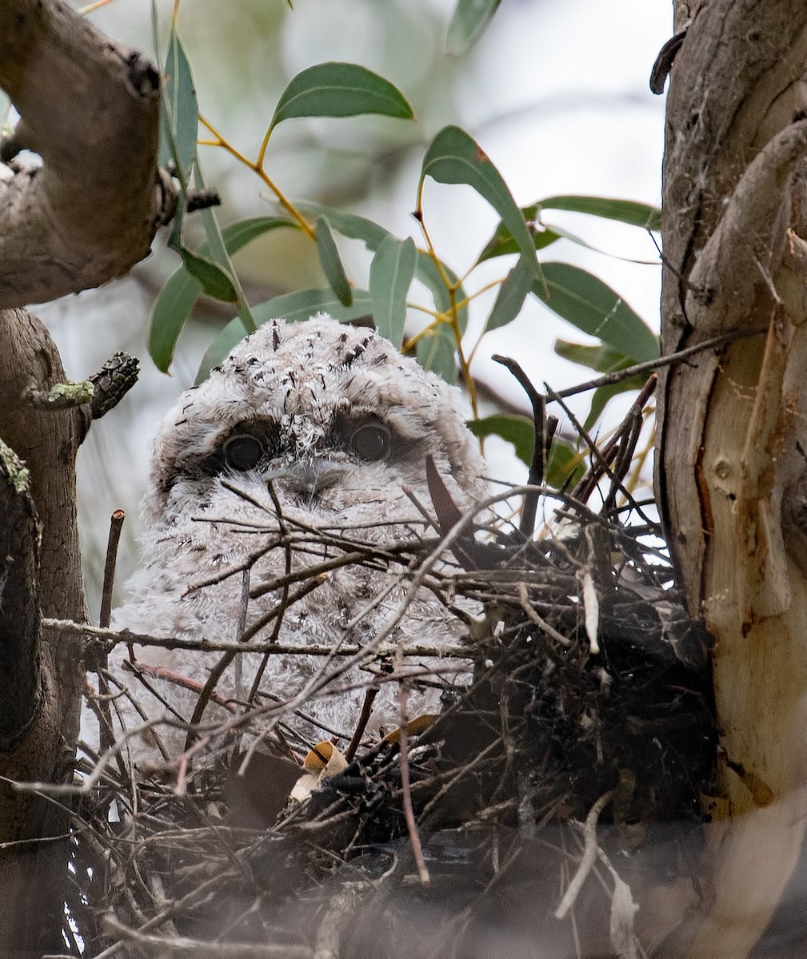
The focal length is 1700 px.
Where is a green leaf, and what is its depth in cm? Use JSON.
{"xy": [575, 205], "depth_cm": 59.1}
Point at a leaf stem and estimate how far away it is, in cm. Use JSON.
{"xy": [259, 173], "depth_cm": 58.2}
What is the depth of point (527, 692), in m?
0.428
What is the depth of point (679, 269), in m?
0.425
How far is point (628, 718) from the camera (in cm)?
41.4
